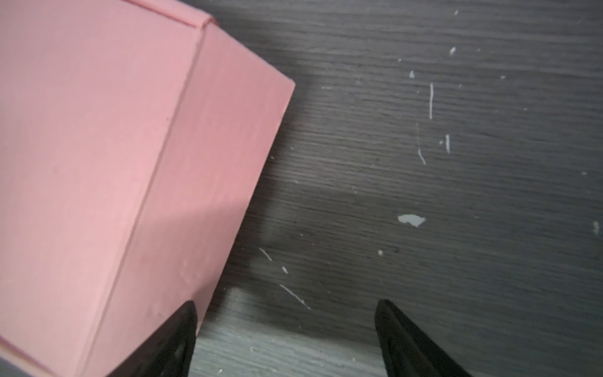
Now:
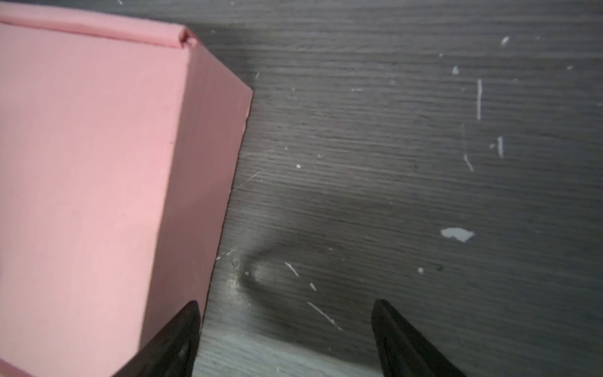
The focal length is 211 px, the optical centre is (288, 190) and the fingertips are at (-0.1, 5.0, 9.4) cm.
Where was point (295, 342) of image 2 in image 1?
[268, 322]
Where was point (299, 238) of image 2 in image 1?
[273, 225]
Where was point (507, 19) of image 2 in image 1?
[455, 32]
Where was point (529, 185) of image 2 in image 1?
[470, 177]
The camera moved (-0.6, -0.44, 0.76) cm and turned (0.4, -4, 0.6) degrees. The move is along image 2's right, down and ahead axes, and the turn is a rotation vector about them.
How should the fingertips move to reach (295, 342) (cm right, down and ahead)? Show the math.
Same point in image 1: (268, 322)
Lens distortion: small
Without the rotation = (268, 322) rotated by (-0.4, 4, -0.6) degrees = (284, 324)
Shift in y = 324 - 342 = -18 px
Pixels from centre = 324 - 190 = 134 px
Depth = (focal length * move down - pixels from centre * move ahead) / shift = (211 * (-0.44) - 134 * 0.76) / (-18) = (-92.84 - 101.84) / (-18) = -194.68 / (-18) = 10.8 cm
Right of the camera ~ 0.4 cm
Down from the camera ~ 7.3 cm
From the fingertips = (right, down, depth) - fingertips = (0.4, 7.3, 10.8) - (-0.1, 5.0, 9.4) = (0.5, 2.3, 1.4) cm
Between the fingers? no
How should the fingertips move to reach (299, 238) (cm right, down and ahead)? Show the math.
Same point in image 1: (273, 225)
Lens distortion: small
Without the rotation = (273, 225) rotated by (-0.4, 4, -0.6) degrees = (288, 227)
Shift in x = 288 - 299 = -11 px
Pixels from centre = 288 - 288 = 0 px
Depth = (focal length * move right - pixels from centre * move ahead) / shift = (211 * (-0.6) - 0 * 0.76) / (-11) = (-126.6 - 0) / (-11) = -126.6 / (-11) = 11.5 cm
Right of the camera = (x - centre x) * depth / focal length = (299 - 288) * 11.5 / 211 = 0.6 cm
Down from the camera = (y - centre y) * depth / focal length = (238 - 190) * 11.5 / 211 = 2.6 cm
From the fingertips = (right, down, depth) - fingertips = (0.6, 2.6, 11.5) - (-0.1, 5.0, 9.4) = (0.7, -2.4, 2.1) cm
Between the fingers? no
